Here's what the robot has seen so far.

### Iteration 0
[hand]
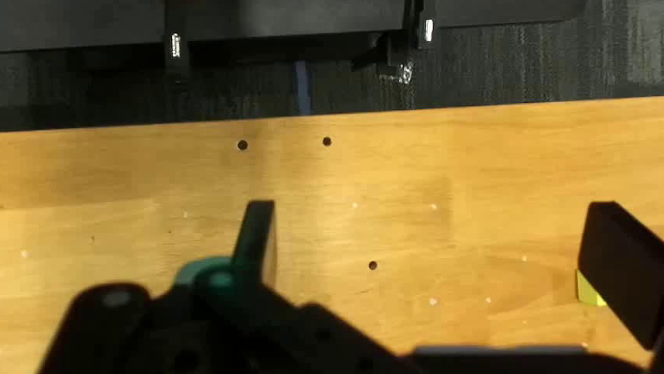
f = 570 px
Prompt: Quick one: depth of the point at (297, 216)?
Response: I'd estimate 57.4 cm.


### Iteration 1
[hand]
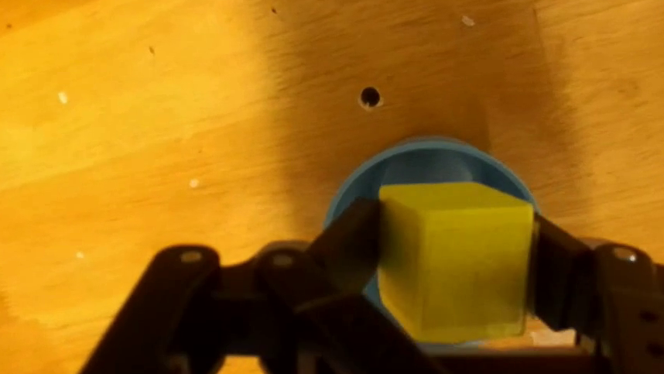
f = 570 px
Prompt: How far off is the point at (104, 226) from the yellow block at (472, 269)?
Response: 23.9 cm

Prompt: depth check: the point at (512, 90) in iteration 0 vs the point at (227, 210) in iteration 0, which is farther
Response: the point at (512, 90) in iteration 0

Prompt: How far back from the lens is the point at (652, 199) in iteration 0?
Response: I'd say 66.3 cm.

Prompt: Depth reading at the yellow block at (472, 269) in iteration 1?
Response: 14.5 cm from the camera.

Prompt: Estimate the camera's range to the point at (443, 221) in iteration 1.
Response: About 14.2 cm from the camera.

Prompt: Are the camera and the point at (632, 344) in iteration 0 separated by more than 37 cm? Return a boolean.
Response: true

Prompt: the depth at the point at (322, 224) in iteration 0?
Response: 58.0 cm or so.

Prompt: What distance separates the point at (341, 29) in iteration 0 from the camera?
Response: The camera is 56.8 cm from the point at (341, 29) in iteration 0.

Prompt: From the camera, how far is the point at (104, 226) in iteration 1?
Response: Estimated at 32.0 cm.

